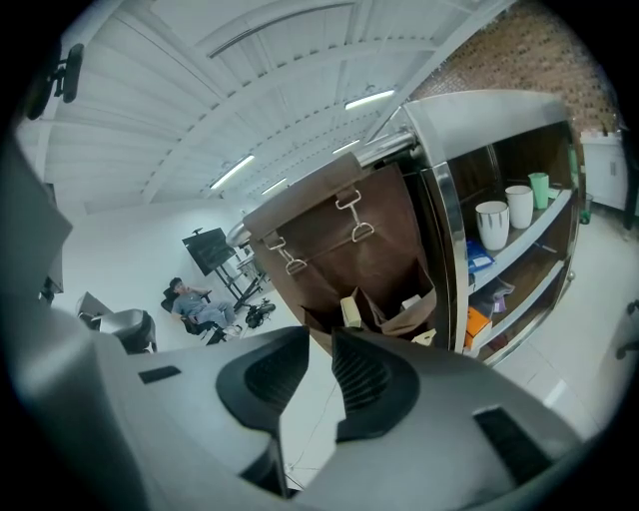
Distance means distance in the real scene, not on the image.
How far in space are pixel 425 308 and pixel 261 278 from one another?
4.067 meters

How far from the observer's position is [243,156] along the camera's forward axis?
2.941 m

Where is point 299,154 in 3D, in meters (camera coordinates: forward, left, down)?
(3.959, 0.629, -2.918)

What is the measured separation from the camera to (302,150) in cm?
389.7

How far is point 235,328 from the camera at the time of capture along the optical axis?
6.809 feet

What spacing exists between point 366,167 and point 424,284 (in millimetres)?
192

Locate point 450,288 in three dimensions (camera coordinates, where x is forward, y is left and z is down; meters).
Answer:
(0.213, -0.233, 0.065)

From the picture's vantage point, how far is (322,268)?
0.233 m

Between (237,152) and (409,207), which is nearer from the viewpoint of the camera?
(409,207)

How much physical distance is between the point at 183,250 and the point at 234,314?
5.646ft

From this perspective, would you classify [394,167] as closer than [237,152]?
Yes

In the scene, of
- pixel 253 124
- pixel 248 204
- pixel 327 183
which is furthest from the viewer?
pixel 248 204

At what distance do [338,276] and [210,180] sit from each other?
14.111 feet

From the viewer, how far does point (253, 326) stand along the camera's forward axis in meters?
2.105

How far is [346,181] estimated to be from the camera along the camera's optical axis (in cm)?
15.7

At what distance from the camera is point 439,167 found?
0.137 meters

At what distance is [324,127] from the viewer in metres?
3.255
